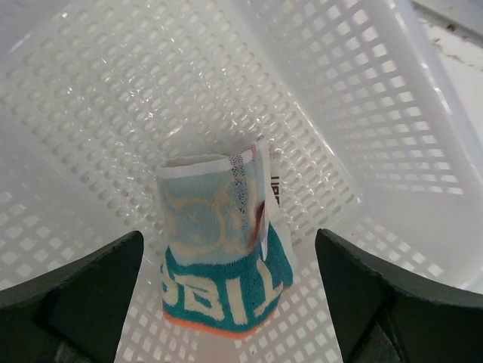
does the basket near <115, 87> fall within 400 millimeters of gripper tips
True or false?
True.
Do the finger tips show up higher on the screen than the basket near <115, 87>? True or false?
False.
